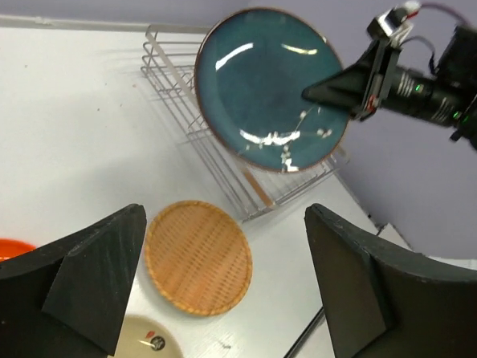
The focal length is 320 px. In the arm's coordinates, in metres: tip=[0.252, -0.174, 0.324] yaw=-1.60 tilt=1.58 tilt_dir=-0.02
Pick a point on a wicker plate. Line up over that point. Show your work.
Wicker plate: pixel (197, 248)
Spot straight below the gripper: (93, 338)
Gap right in the picture ≈ 0.115 m
Gap up in the picture ≈ 0.138 m
Picture right, in the arm's axes = (cos(yaw), sin(yaw)) = (cos(-1.60), sin(-1.60)) = (-0.029, -1.000)
Picture up, in the arm's axes = (-sin(yaw), cos(yaw)) = (1.000, -0.029)
Move = gap right × picture right + gap up × picture up = 0.115 × (-0.029, -1.000) + 0.138 × (1.000, -0.029) = (0.135, -0.119) m
Target = tip + move = (0.252, -0.174) + (0.135, -0.119) = (0.387, -0.293) m
Distance to move = √(0.135² + (-0.119)²) = 0.180 m
Lined up before moving (within 0.02 m)? 0.180 ≥ 0.02, so no
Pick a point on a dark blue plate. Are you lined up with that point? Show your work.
Dark blue plate: pixel (259, 57)
Spot straight below the gripper: (93, 338)
Gap right in the picture ≈ 0.073 m
Gap up in the picture ≈ 0.280 m
Picture right, in the arm's axes = (cos(yaw), sin(yaw)) = (cos(-1.60), sin(-1.60)) = (-0.029, -1.000)
Picture up, in the arm's axes = (-sin(yaw), cos(yaw)) = (1.000, -0.029)
Move = gap right × picture right + gap up × picture up = 0.073 × (-0.029, -1.000) + 0.280 × (1.000, -0.029) = (0.278, -0.081) m
Target = tip + move = (0.252, -0.174) + (0.278, -0.081) = (0.530, -0.255) m
Distance to move = √(0.278² + (-0.081)²) = 0.290 m
Lined up (within 0.02 m)? 0.290 ≥ 0.02, so no
